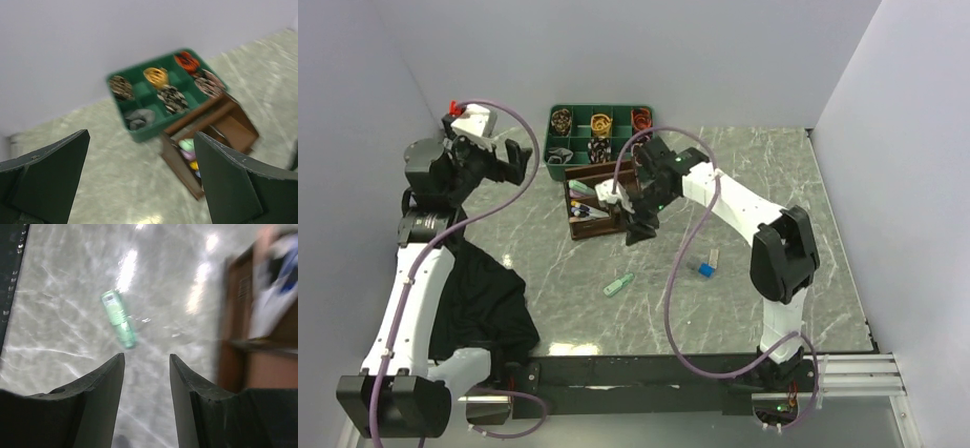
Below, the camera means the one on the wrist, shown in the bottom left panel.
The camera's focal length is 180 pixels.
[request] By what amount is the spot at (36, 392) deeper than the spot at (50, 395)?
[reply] 22.3 cm
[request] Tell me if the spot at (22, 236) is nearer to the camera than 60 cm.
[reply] yes
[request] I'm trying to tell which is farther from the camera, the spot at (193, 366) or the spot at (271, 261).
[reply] the spot at (193, 366)
